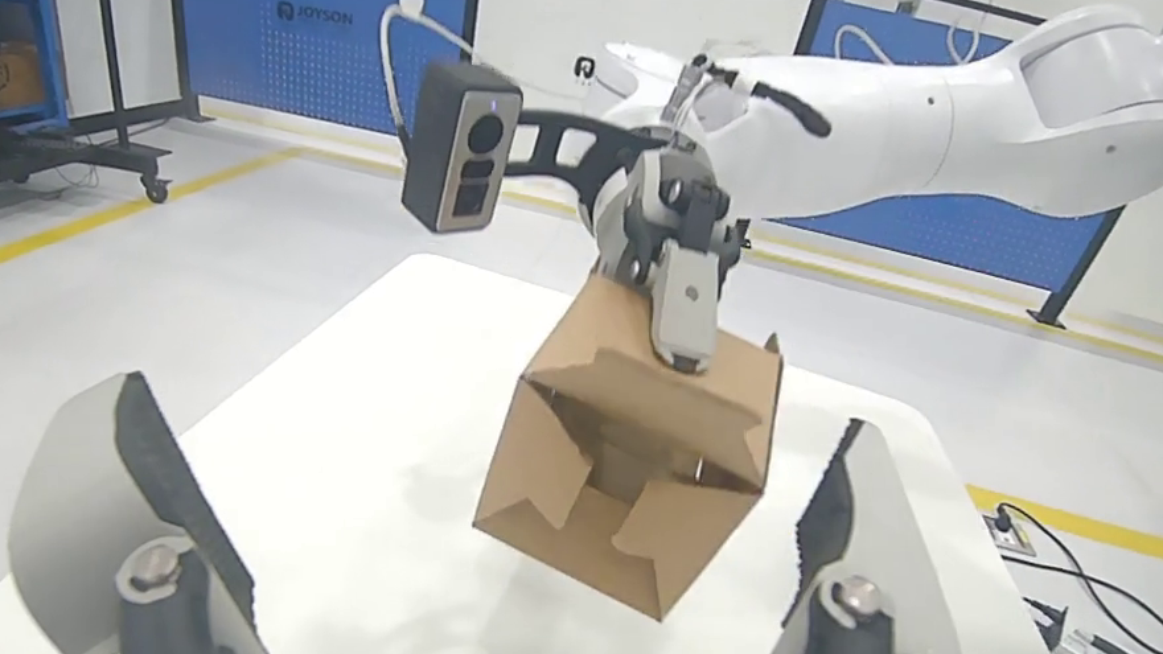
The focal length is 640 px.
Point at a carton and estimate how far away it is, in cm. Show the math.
Location: (635, 464)
Edges: (515, 384), (755, 504)
Size in the image = √((755 − 515)² + (504 − 384)²) = 268 px
True size ≈ 8.0 cm
Depth = focal length × true size ÷ size in the image = 640 × 8.0 ÷ 268 = 19.1 cm
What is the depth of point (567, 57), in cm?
285.2
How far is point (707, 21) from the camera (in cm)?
262.4
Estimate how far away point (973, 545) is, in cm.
49.4
